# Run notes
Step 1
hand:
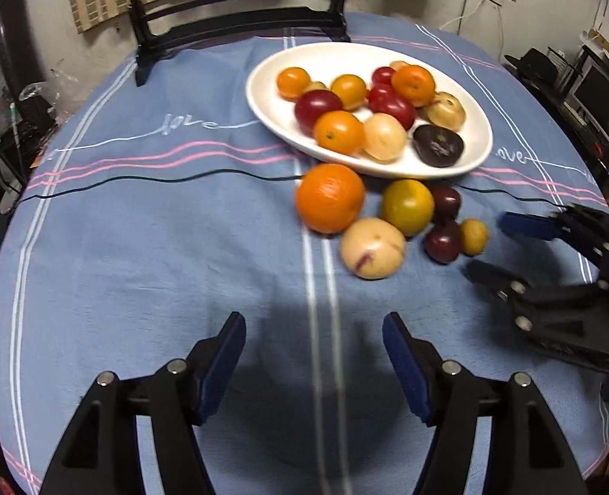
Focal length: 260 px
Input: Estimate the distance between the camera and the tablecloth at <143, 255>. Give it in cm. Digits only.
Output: 16.5
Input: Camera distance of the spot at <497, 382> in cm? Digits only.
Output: 6.5
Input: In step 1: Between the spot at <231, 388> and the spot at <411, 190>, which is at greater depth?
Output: spot at <411, 190>
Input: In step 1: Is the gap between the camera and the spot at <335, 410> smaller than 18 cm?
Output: Yes.
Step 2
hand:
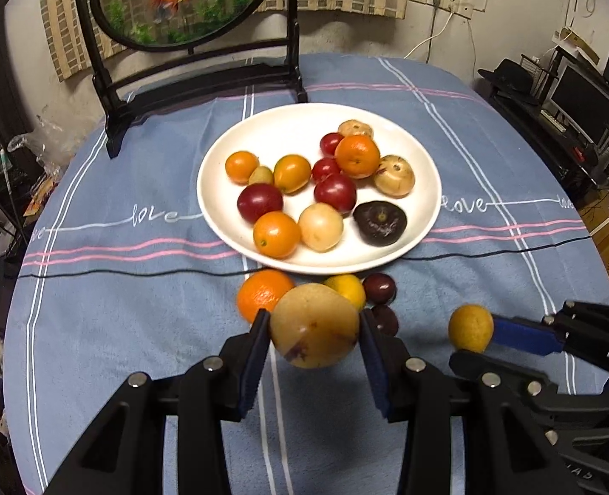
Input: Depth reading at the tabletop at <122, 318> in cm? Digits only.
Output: 19.6
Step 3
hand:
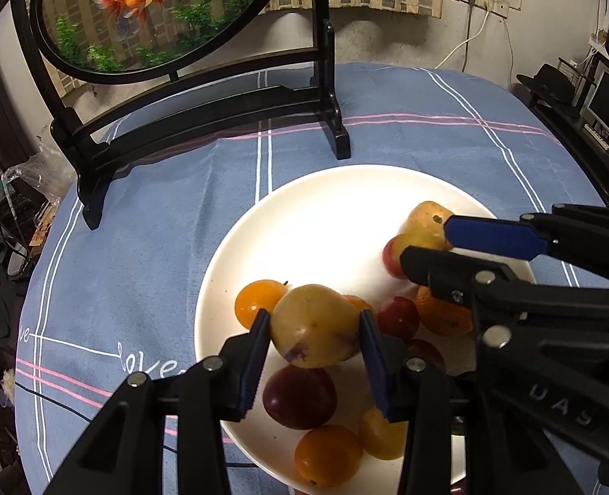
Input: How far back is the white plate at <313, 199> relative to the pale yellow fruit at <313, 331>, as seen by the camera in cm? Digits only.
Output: 11.4
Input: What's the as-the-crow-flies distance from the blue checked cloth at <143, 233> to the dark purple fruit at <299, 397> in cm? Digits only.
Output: 22.4
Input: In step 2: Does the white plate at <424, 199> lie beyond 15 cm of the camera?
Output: Yes.
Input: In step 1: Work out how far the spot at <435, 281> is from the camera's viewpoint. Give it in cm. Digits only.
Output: 16.5
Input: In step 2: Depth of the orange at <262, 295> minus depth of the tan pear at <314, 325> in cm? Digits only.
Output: 7.5
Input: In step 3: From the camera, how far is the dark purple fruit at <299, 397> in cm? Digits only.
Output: 12.1
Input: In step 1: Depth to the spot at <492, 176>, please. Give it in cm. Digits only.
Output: 20.9
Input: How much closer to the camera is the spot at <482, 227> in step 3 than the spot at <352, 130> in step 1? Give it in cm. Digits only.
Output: 6.2
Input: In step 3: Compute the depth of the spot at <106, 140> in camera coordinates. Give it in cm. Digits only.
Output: 36.1
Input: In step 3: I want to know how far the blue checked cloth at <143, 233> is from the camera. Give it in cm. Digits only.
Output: 23.8
